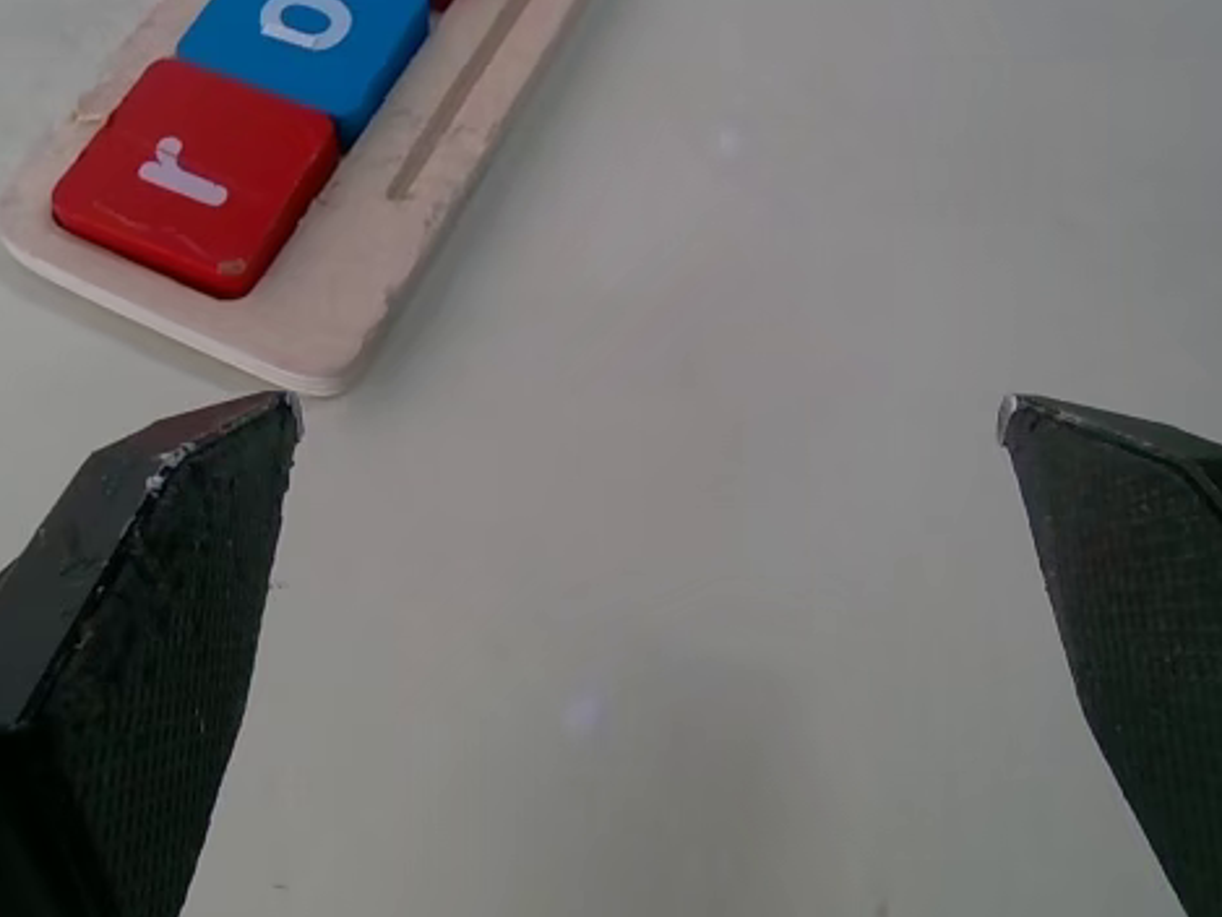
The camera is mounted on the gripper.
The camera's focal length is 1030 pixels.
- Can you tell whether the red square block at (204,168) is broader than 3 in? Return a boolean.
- False
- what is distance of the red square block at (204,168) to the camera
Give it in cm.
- The z-distance from the camera to the red square block at (204,168) is 15.0 cm.
